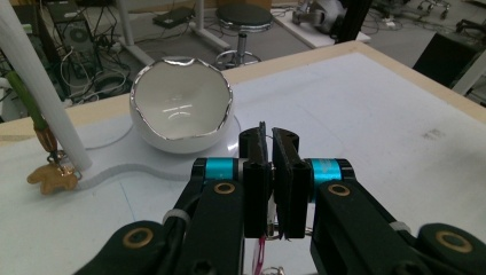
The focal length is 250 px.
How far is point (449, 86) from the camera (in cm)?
175.6
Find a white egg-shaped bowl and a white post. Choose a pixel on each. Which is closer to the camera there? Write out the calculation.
White egg-shaped bowl: pixel (180, 109), depth: about 37.8 cm
White post: pixel (42, 97), depth: about 23.5 cm
Comparison: 23.5 < 37.8
Answer: white post
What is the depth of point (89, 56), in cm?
147.3
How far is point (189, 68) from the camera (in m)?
0.340
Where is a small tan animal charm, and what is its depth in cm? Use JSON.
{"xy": [52, 179], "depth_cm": 29.2}
